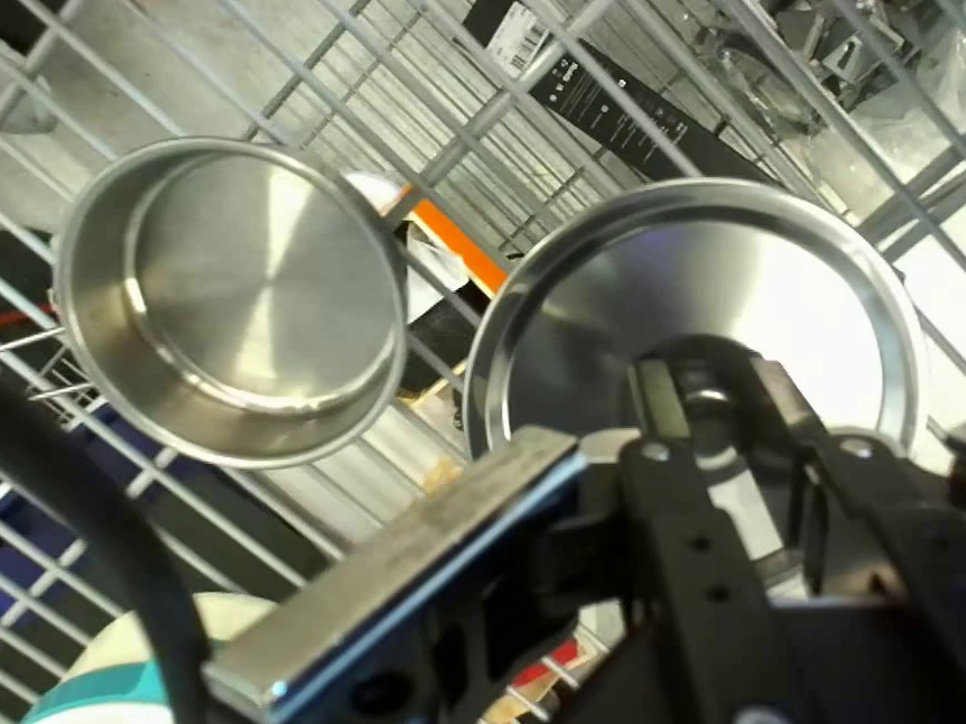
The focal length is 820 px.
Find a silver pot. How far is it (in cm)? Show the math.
Position in the image: (230, 266)
Edge pixels: (230, 140), (230, 466)
Span in pixels = 466 - 140 = 326 px
Actual span ~ 9.8 cm
Depth = focal length * actual span / span in pixels = 820 * 9.8 / 326 = 24.7 cm
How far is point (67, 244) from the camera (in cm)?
22.5
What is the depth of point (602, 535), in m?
0.121
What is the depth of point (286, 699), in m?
0.077
